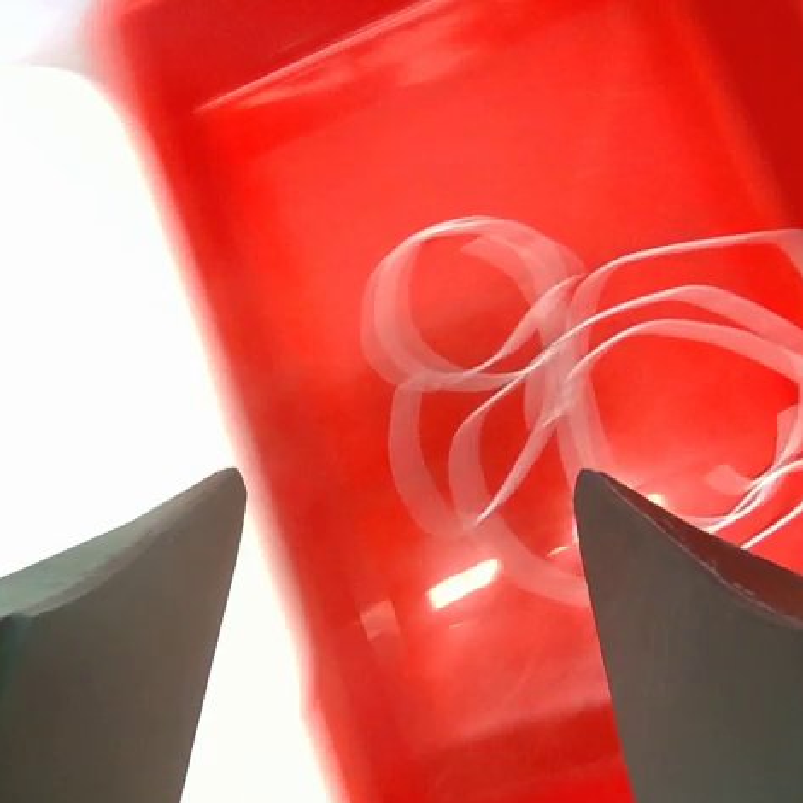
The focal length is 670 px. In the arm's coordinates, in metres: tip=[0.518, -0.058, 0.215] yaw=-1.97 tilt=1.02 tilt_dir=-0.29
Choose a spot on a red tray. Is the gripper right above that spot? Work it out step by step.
Red tray: at (622, 127)
Going straight down, the gripper lands at: (474, 501)
Gap right in the image ≈ 0.079 m
Gap up in the image ≈ 0.190 m
Image right, in the arm's axes = (cos(yaw), sin(yaw)) = (cos(-1.97), sin(-1.97)) = (-0.389, -0.921)
Image up, in the arm's axes = (-sin(yaw), cos(yaw)) = (0.921, -0.389)
Move = gap right * image right + gap up * image up = 0.079 * (-0.389, -0.921) + 0.190 * (0.921, -0.389) = (0.144, -0.147) m
New position = tip + move = (0.518, -0.058) + (0.144, -0.147) = (0.662, -0.205) m
Length of the move = sqrt(0.144^2 + (-0.147)^2) = 0.206 m
Lined up (within 0.02 m)? 0.206 >= 0.02, so no
